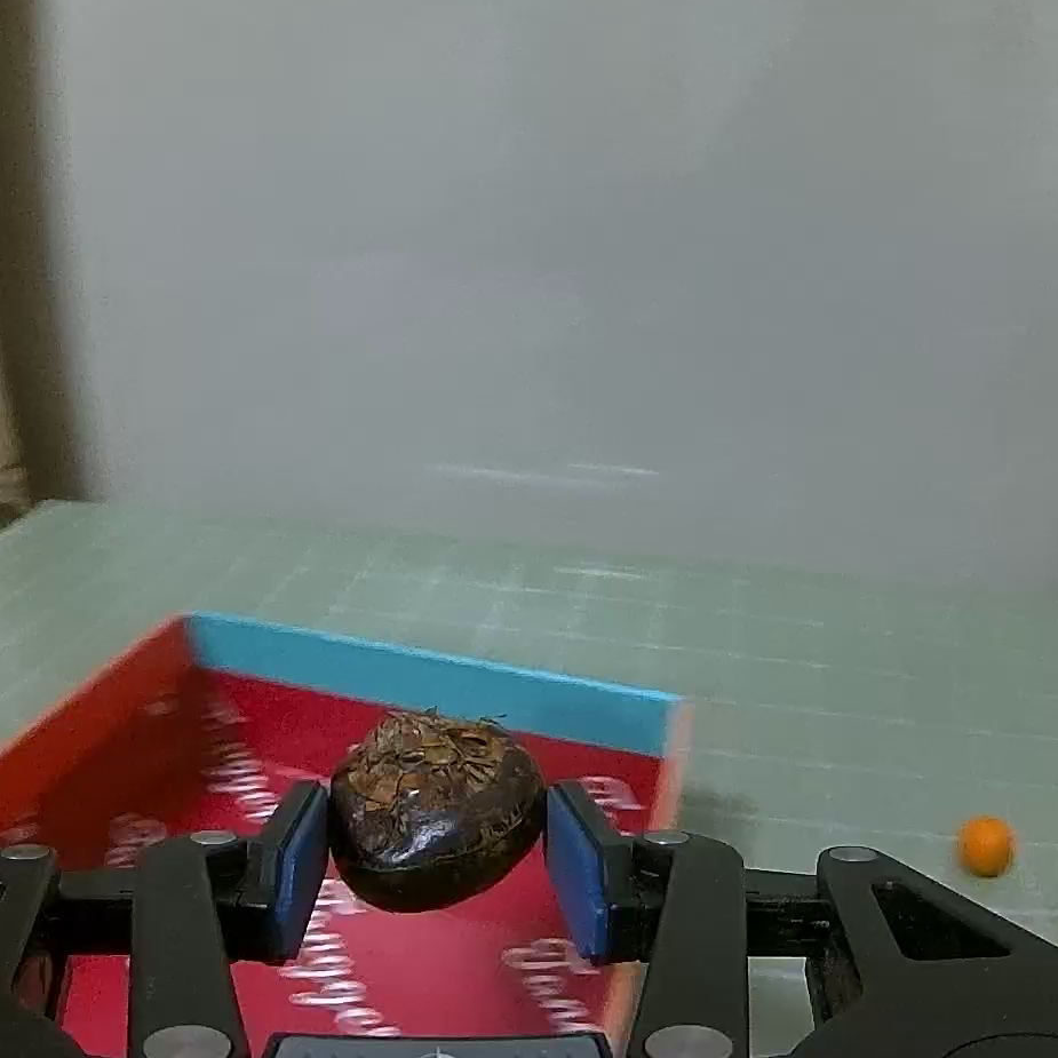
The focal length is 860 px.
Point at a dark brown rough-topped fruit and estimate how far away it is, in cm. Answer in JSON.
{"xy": [442, 803], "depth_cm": 11.9}
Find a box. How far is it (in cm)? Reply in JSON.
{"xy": [195, 731], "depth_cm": 28.1}
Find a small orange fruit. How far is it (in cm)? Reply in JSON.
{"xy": [983, 834], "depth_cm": 22.1}
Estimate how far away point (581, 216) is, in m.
0.43
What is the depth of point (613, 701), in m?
0.23
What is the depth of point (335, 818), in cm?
12.2
